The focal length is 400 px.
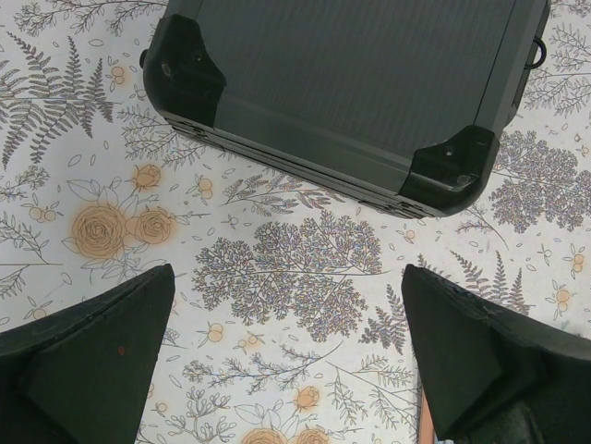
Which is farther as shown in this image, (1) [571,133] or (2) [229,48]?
(1) [571,133]

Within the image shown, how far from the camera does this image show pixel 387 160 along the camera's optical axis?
0.221 m

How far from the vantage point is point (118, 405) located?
0.101 meters

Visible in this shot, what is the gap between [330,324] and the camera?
32.8 cm

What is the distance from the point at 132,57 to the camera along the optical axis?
309 mm

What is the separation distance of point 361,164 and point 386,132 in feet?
0.072

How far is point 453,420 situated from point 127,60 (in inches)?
12.68

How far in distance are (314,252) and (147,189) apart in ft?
0.465

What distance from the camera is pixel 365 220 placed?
1.088ft

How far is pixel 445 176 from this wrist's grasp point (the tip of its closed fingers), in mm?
122

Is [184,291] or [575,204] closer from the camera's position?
[184,291]

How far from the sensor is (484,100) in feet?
0.739

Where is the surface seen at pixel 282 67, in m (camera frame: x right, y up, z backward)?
(-0.007, 0.085, -0.219)

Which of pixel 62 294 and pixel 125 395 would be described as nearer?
pixel 125 395

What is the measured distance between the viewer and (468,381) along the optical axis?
9.4 centimetres

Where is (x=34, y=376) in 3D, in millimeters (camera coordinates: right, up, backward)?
(-46, -27, -69)

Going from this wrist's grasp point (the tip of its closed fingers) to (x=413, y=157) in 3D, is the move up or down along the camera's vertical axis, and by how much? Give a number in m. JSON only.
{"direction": "up", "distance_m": 0.056}

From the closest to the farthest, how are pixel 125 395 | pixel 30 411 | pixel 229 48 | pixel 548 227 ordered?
pixel 30 411, pixel 125 395, pixel 229 48, pixel 548 227

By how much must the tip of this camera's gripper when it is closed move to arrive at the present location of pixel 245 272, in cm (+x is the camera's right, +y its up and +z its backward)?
(-3.9, -2.0, -17.0)

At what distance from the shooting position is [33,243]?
0.300 m

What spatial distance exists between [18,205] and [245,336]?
0.657 ft

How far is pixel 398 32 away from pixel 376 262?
17.8cm

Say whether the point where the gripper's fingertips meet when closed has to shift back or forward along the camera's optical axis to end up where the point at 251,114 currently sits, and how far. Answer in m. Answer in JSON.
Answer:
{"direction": "forward", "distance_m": 0.071}

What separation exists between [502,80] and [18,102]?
1.106ft

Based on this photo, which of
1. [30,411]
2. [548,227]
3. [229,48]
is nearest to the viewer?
[30,411]

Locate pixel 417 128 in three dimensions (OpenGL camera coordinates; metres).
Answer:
(0.068, 0.052, -0.222)

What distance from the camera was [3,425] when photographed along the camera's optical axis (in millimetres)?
62
